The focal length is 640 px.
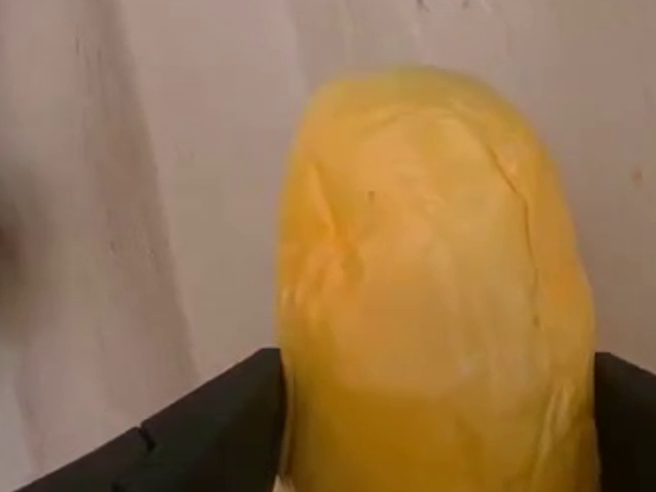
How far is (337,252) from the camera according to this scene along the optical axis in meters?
0.096

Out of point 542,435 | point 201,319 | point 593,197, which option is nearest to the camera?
point 542,435

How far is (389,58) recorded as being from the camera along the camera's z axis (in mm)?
141

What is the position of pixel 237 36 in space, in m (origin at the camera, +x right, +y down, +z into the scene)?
(-0.021, -0.049, 0.152)

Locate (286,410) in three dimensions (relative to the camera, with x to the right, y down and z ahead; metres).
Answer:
(-0.006, 0.026, 0.100)

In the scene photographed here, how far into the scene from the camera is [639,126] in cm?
12.5

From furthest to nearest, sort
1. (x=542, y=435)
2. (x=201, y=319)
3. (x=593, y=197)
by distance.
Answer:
(x=201, y=319) → (x=593, y=197) → (x=542, y=435)

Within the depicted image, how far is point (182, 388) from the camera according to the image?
0.153 metres

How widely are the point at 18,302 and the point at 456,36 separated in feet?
0.410

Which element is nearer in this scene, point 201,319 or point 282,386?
point 282,386

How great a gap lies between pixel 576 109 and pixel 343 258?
0.066 metres

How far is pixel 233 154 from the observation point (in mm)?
151

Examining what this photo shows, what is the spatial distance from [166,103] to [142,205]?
25 millimetres

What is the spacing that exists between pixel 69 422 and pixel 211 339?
1.73 inches

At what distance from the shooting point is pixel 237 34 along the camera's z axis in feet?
0.499

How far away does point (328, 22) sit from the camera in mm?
145

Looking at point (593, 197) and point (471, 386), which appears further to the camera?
point (593, 197)

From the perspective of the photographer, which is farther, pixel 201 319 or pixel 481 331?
pixel 201 319

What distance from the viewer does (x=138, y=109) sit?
0.523ft

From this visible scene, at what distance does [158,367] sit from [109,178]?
1.87 inches

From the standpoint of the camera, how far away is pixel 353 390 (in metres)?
0.091

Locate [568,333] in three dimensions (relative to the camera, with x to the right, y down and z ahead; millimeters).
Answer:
(35, 13, 91)

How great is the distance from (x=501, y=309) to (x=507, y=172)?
0.071 feet
